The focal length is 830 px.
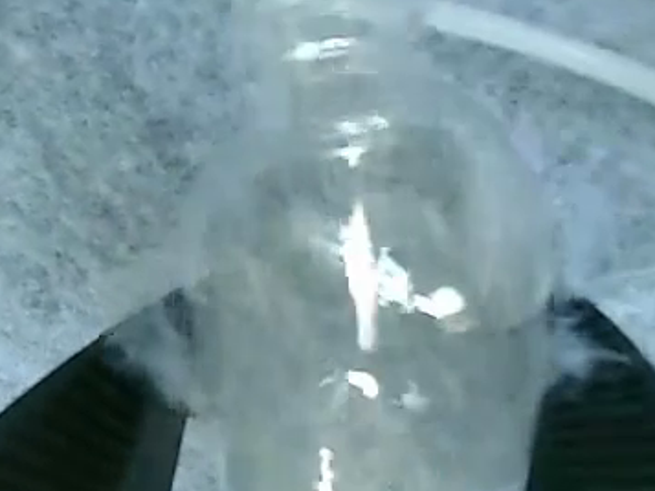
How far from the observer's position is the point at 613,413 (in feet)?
0.330

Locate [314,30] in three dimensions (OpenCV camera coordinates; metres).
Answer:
(-0.001, -0.026, 0.100)

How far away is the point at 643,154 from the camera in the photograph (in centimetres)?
10.3

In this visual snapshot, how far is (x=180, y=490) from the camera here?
18.1 cm

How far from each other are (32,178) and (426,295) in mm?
70

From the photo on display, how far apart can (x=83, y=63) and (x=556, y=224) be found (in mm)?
70

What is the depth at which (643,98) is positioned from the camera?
9.9cm

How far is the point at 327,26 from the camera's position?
0.099 meters

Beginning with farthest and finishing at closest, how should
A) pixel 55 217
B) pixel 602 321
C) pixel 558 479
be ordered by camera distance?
pixel 55 217, pixel 602 321, pixel 558 479

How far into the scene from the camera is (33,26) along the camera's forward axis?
4.58 inches

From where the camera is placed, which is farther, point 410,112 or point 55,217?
point 55,217

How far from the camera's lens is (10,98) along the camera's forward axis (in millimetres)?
126

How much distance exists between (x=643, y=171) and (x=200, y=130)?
58 mm

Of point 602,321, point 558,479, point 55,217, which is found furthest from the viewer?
point 55,217

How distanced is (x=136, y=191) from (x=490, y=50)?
0.199 ft

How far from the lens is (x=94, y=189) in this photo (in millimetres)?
134

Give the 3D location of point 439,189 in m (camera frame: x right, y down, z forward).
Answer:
(0.014, -0.007, 0.107)

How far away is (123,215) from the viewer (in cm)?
13.5

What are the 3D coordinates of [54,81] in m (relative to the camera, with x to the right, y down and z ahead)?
(-0.042, -0.025, 0.122)

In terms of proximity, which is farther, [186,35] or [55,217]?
[55,217]

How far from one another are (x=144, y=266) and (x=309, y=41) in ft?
0.191

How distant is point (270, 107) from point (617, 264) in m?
0.050
